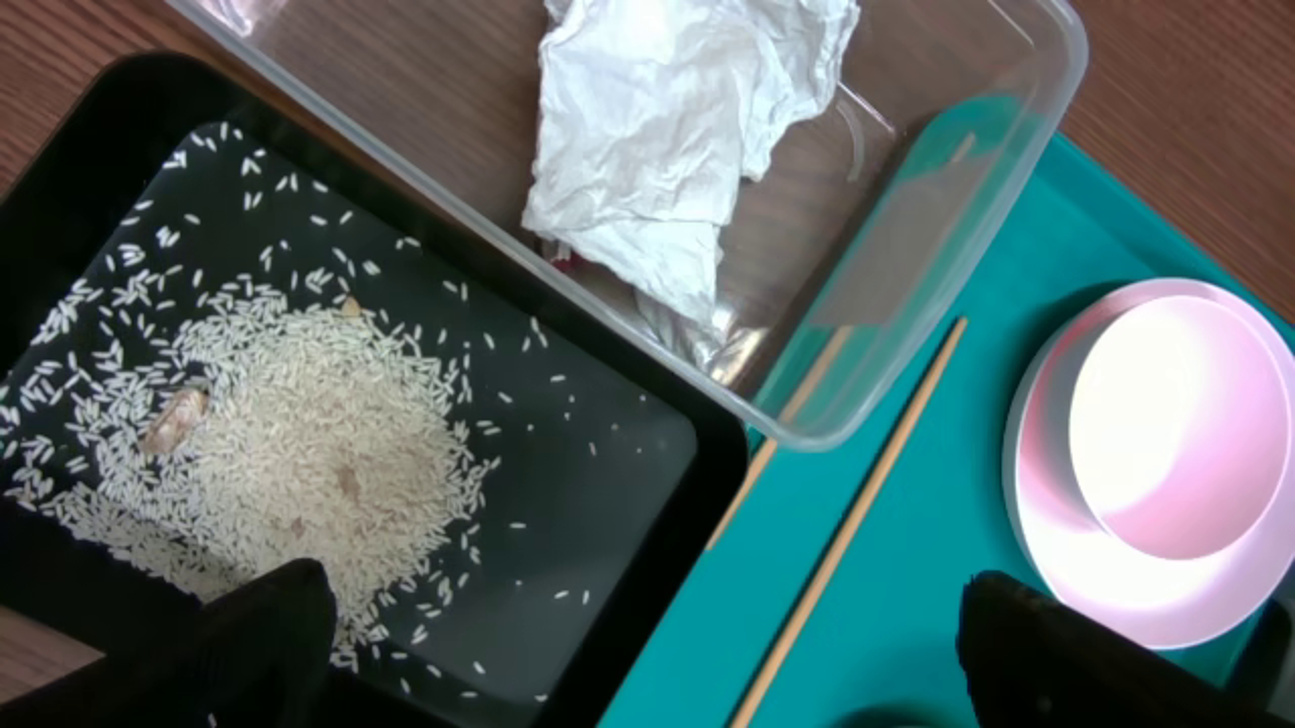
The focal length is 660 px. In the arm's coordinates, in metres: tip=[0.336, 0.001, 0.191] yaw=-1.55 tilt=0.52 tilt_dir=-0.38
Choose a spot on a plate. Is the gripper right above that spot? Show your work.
Plate: at (1170, 603)
Going straight down, the gripper lands at: (552, 449)
Offset right in the image ≈ 0.322 m
Offset up in the image ≈ -0.084 m
Image right, in the arm's axes = (cos(yaw), sin(yaw)) = (cos(-1.55), sin(-1.55)) = (0.021, -1.000)
Image up, in the arm's axes = (-sin(yaw), cos(yaw)) = (1.000, 0.021)
Move = offset right * image right + offset up * image up = 0.322 * (0.021, -1.000) + (-0.084) * (1.000, 0.021) = (-0.077, -0.324) m
Target = tip + move = (0.336, 0.001) + (-0.077, -0.324) = (0.259, -0.323) m
Length of the move = sqrt((-0.077)^2 + (-0.324)^2) = 0.333 m
Lined up (within 0.02 m)? 0.333 >= 0.02, so no
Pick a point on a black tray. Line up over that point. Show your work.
Black tray: at (618, 508)
Going straight down, the gripper lands at: (552, 449)
Offset right in the image ≈ 0.029 m
Offset up in the image ≈ -0.027 m
Image right, in the arm's axes = (cos(yaw), sin(yaw)) = (cos(-1.55), sin(-1.55)) = (0.021, -1.000)
Image up, in the arm's axes = (-sin(yaw), cos(yaw)) = (1.000, 0.021)
Move = offset right * image right + offset up * image up = 0.029 * (0.021, -1.000) + (-0.027) * (1.000, 0.021) = (-0.026, -0.030) m
Target = tip + move = (0.336, 0.001) + (-0.026, -0.030) = (0.310, -0.029) m
Length of the move = sqrt((-0.026)^2 + (-0.030)^2) = 0.040 m
Lined up before the move (within 0.02 m)? 0.040 >= 0.02, so no
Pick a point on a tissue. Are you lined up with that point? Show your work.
Tissue: at (680, 81)
Going straight down, the gripper lands at: (552, 449)
Offset right in the image ≈ 0.042 m
Offset up in the image ≈ 0.144 m
Image right, in the arm's axes = (cos(yaw), sin(yaw)) = (cos(-1.55), sin(-1.55)) = (0.021, -1.000)
Image up, in the arm's axes = (-sin(yaw), cos(yaw)) = (1.000, 0.021)
Move = offset right * image right + offset up * image up = 0.042 * (0.021, -1.000) + 0.144 * (1.000, 0.021) = (0.145, -0.039) m
Target = tip + move = (0.336, 0.001) + (0.145, -0.039) = (0.481, -0.038) m
Length of the move = sqrt(0.145^2 + (-0.039)^2) = 0.150 m
Lined up (within 0.02 m)? 0.150 >= 0.02, so no
